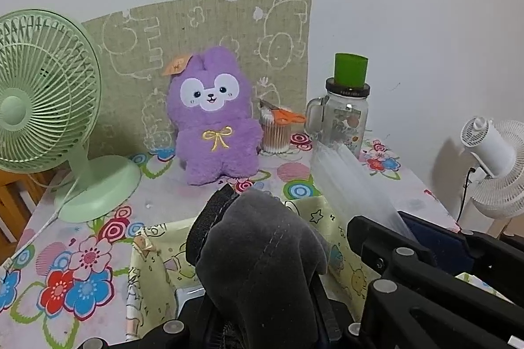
estimated width of the purple plush bunny ... 0.121 meters
the purple plush bunny depth estimate ... 0.386 meters
